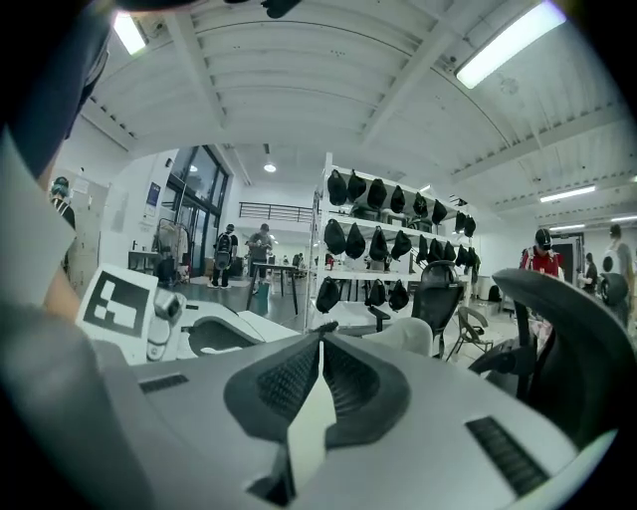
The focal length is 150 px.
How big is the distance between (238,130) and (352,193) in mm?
1807

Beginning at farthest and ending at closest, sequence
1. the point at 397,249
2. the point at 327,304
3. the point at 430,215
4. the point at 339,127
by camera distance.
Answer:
1. the point at 339,127
2. the point at 430,215
3. the point at 397,249
4. the point at 327,304

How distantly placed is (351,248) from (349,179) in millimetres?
544

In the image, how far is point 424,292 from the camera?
2.534 ft

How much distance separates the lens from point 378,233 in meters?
1.109

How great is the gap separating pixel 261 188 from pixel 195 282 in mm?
3852

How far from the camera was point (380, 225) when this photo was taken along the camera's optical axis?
1.157 meters

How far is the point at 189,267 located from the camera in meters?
3.157

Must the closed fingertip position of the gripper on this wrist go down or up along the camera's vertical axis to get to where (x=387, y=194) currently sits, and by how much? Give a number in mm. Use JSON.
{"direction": "up", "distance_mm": 642}

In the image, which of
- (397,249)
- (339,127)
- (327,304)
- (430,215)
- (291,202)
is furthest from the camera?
(291,202)

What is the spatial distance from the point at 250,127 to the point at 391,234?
2.166m

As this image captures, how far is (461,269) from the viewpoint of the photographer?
1472 mm

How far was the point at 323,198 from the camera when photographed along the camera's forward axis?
1089mm

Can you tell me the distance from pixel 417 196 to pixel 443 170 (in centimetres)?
187.4

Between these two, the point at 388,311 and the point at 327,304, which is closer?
the point at 327,304

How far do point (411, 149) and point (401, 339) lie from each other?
8.443 ft

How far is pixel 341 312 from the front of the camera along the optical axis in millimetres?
1326

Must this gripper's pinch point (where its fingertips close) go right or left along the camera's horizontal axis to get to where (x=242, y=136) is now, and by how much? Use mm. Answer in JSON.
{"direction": "left", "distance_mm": 1023}

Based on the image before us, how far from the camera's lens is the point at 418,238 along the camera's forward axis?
128.5cm

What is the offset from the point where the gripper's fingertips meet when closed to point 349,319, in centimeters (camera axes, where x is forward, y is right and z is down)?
(106.1, 24.2, 45.7)

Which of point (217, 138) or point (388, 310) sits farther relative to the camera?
point (217, 138)

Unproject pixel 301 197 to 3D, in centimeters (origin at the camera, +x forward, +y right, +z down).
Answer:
(532.6, -73.8, -219.3)

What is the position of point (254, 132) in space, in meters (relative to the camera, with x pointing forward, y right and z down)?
(1.543, -0.872, -1.621)

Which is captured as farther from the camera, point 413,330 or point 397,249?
point 397,249

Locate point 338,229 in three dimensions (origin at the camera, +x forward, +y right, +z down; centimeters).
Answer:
(103.4, 12.5, -19.1)

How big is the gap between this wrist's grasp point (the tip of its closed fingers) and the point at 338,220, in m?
1.036

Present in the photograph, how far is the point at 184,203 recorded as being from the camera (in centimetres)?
334.9
